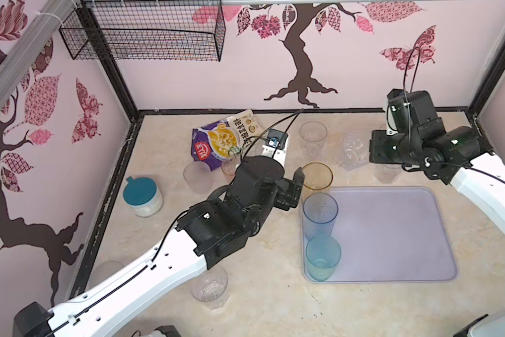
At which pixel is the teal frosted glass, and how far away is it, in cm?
(323, 253), 88.8 cm
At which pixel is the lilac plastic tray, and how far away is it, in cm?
(395, 236), 92.5 cm
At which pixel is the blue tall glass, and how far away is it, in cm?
(320, 209), 90.1 cm
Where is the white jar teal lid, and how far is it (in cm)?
(140, 193), 95.1 cm
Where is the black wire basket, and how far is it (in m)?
(186, 29), 0.812 m
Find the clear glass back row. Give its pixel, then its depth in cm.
(313, 133), 113.7 cm
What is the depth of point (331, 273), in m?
0.871
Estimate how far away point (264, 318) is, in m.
0.825
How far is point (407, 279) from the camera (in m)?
0.875
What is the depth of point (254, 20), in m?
1.020
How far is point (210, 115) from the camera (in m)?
1.257
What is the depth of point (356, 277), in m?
0.872
